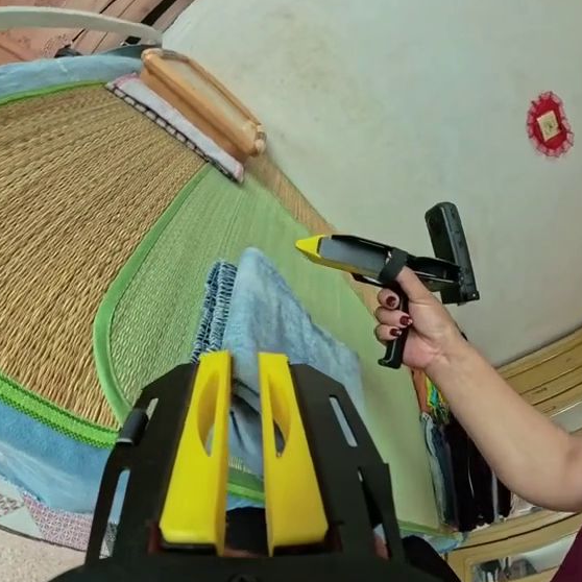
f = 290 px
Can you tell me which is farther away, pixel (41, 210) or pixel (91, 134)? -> pixel (91, 134)
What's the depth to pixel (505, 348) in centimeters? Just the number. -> 275.4
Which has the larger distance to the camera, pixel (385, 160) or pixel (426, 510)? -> pixel (385, 160)
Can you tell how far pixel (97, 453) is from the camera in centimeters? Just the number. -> 28.5
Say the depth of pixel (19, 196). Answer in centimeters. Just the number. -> 35.0
